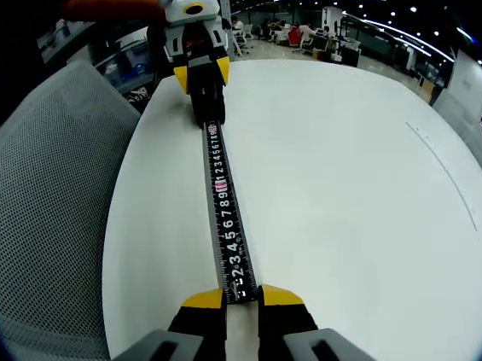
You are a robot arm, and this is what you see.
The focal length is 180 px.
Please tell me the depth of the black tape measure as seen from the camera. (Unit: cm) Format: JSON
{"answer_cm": 13.2}
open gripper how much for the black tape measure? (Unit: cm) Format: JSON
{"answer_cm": 2.6}
